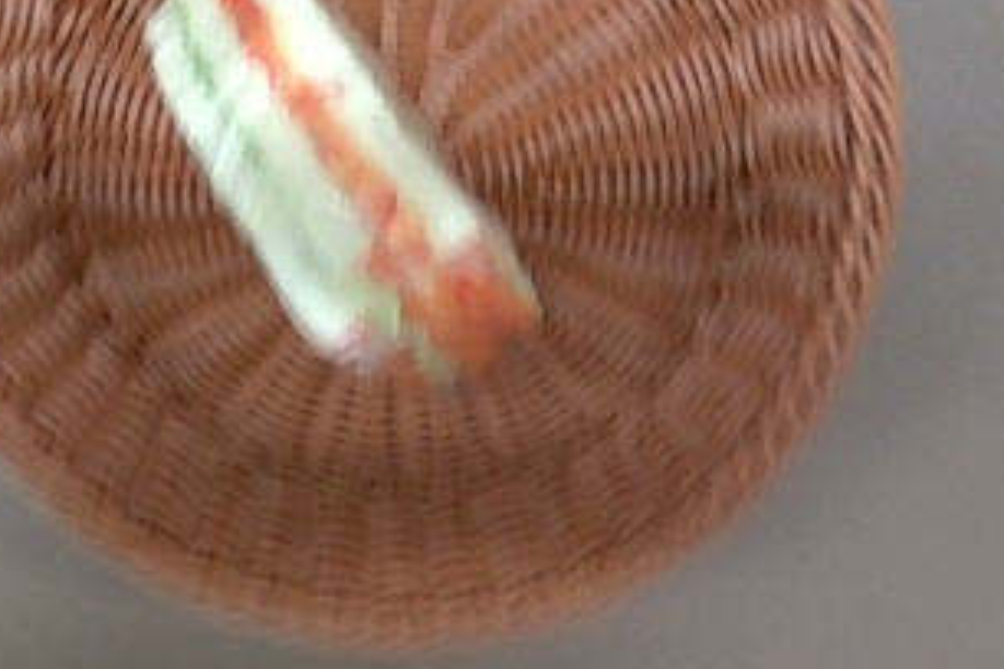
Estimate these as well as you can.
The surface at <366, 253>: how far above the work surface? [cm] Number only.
12.8
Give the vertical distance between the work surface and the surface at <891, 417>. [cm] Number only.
0.0
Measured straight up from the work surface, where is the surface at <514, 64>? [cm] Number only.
1.5
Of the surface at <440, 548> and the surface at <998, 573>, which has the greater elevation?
surface at <440, 548>
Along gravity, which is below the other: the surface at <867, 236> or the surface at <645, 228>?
surface at <645, 228>
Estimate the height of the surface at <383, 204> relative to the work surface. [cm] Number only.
12.0
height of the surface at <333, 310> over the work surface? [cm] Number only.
13.3
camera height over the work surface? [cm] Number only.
42.1
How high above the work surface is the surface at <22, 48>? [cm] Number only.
2.4
